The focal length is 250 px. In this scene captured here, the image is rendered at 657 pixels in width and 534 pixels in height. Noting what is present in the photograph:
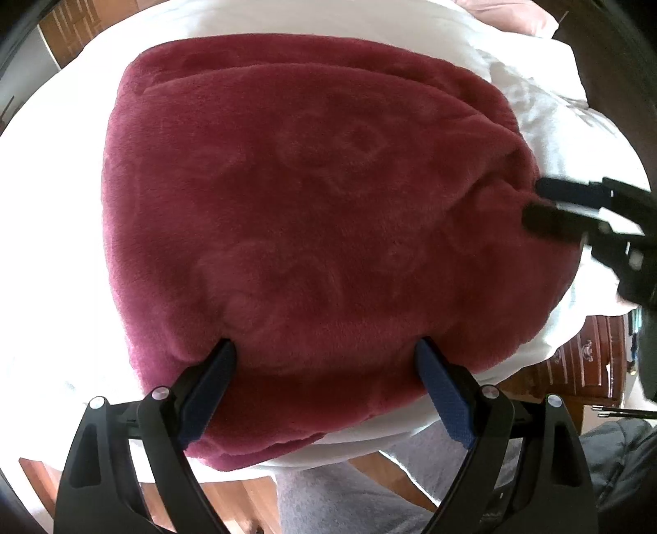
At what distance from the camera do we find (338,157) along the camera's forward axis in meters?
0.099

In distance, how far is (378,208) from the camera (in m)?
0.104

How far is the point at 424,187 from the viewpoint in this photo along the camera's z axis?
104 mm

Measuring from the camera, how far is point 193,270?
3.65 inches

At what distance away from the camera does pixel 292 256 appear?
99 mm

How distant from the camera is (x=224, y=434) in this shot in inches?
3.49

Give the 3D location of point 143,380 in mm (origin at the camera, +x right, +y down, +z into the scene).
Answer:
(-84, 49, 84)

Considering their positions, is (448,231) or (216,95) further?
(448,231)

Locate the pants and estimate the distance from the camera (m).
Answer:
(311,230), 0.101 m

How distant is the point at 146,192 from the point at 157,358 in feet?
0.236

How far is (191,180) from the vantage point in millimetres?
87

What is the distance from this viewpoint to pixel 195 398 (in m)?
0.070

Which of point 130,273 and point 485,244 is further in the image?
point 485,244

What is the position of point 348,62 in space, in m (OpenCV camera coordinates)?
(0.011, -0.118, 0.105)

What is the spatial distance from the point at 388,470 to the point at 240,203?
1.266m

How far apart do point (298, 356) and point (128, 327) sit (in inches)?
3.13

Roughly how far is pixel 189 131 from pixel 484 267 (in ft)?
0.510
